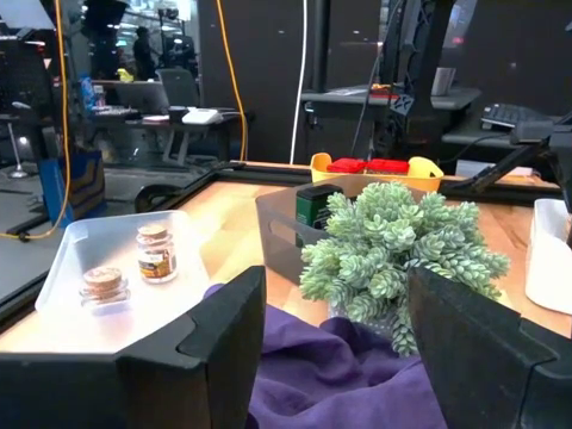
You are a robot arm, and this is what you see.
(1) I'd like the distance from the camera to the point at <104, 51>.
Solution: 136.3 inches
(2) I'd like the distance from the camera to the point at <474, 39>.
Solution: 108.8 inches
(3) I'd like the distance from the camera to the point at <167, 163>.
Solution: 134.7 inches
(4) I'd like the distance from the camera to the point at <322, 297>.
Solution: 11.9 inches
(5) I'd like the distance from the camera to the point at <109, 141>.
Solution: 136.1 inches
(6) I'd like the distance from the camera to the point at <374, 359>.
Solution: 10.3 inches
